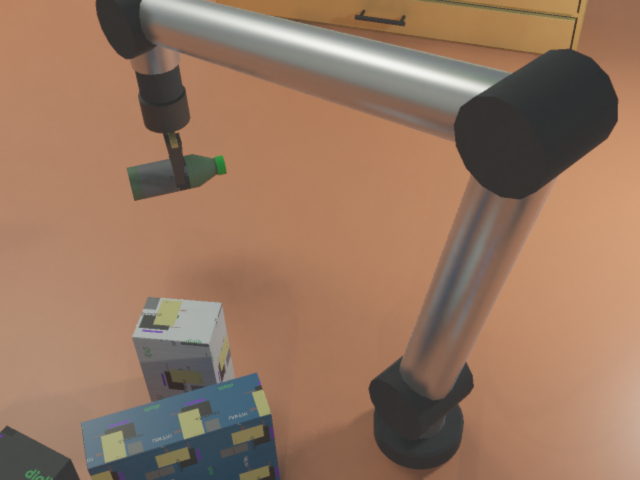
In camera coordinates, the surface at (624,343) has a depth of 115.4 centimetres.
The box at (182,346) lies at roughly 99.0 centimetres from the camera.
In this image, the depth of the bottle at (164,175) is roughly 120.5 centimetres.
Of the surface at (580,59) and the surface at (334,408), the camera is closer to the surface at (580,59).
